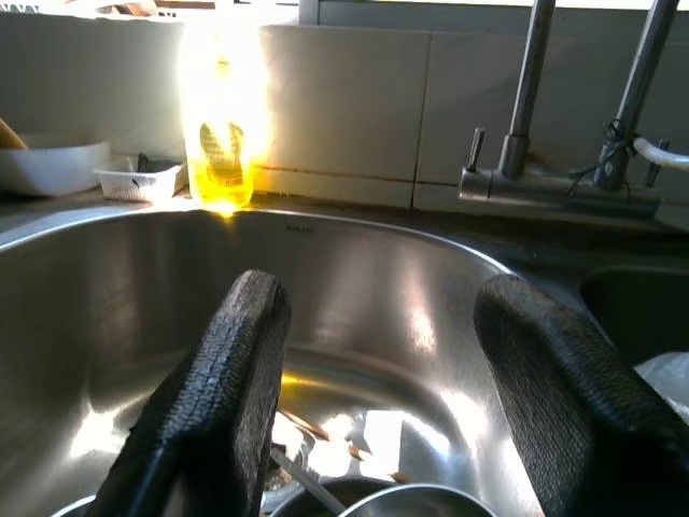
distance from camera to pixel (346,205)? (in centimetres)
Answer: Around 52.2 centimetres.
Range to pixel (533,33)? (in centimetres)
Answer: Around 34.1 centimetres.
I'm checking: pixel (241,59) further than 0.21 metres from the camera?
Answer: Yes.
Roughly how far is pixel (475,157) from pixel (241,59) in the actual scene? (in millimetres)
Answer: Around 294 millimetres.
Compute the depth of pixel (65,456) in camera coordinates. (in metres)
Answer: Around 0.408 metres.
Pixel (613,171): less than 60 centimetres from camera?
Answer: Yes.
